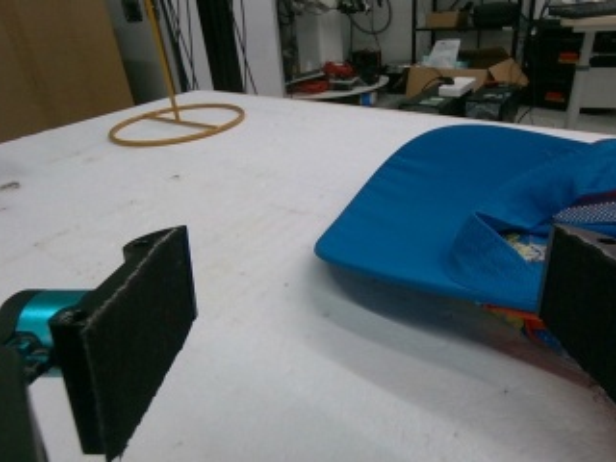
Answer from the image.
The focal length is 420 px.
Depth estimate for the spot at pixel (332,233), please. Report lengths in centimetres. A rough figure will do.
About 23 cm from the camera.
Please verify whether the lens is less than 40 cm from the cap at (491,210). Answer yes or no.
yes
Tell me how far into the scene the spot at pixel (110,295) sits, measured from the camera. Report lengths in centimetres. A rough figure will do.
Somewhere near 7 cm.
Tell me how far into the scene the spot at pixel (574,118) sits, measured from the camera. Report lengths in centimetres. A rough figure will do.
Estimated at 156 cm.
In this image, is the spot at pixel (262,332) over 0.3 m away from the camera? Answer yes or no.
no
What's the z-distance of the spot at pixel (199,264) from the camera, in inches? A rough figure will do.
About 9 in from the camera.
